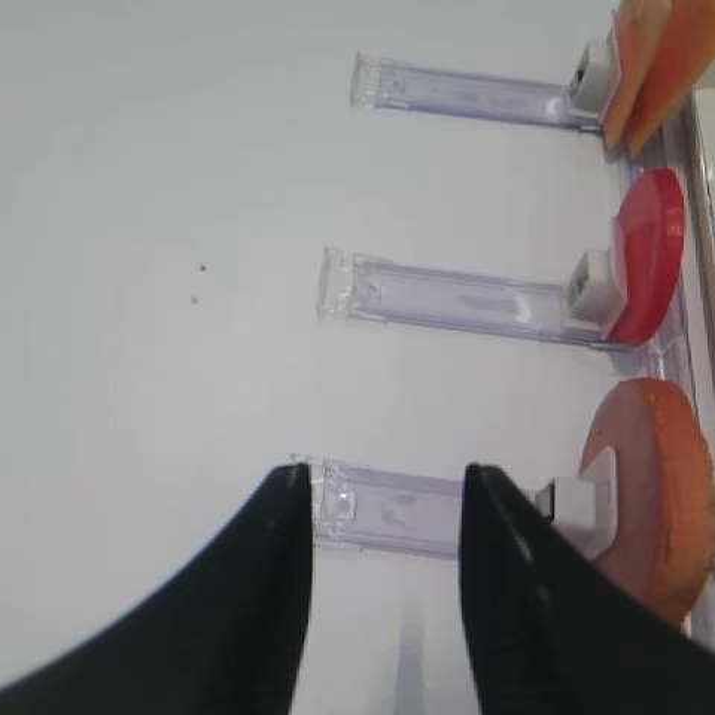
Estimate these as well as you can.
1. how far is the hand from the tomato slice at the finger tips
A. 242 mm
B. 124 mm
A
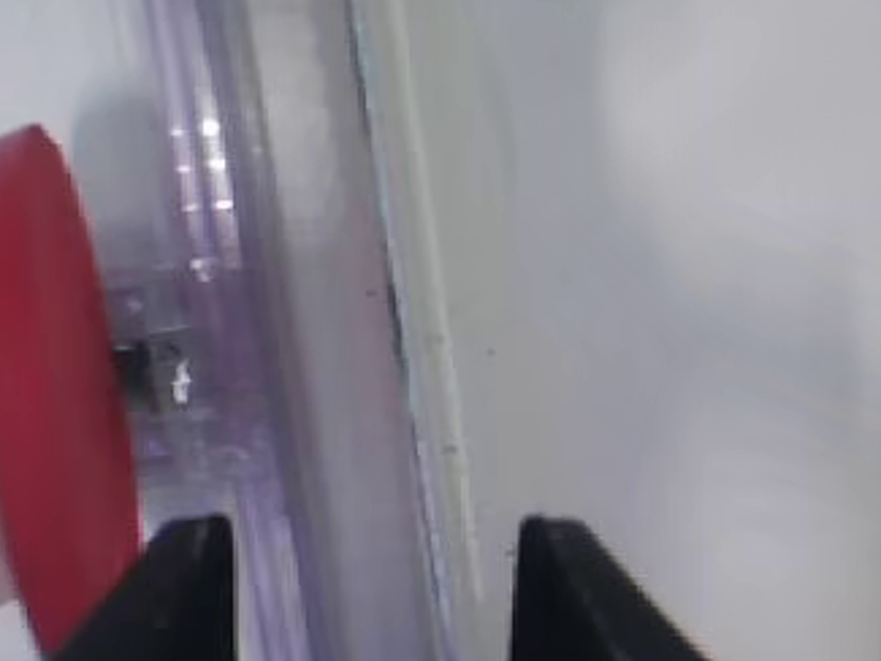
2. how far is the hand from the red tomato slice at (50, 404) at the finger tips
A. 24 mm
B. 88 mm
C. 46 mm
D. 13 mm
C
